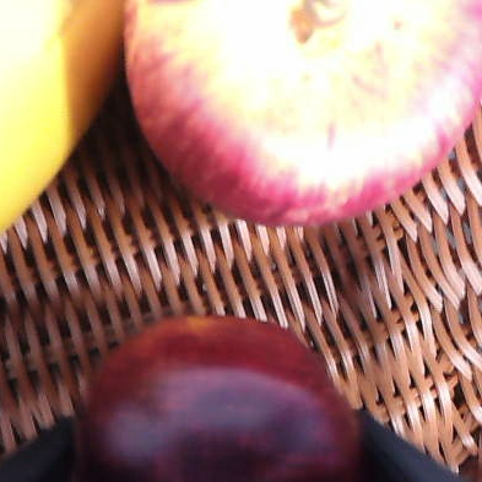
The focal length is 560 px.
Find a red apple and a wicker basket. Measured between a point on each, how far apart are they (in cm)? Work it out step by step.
Red apple: pixel (293, 110), depth ≈ 9.4 cm
Wicker basket: pixel (448, 306), depth ≈ 15.1 cm
Gap in the image plane ≈ 6.0 cm
Depth gap = 15.1 - 9.4 = 5.7 cm
Distance = sqrt(gap in the image plane^2 + depth gap^2) = sqrt(6.0^2 + 5.7^2) = 8.3 cm
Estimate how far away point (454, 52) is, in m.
0.093
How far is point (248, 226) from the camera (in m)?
0.156
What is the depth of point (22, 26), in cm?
10.2
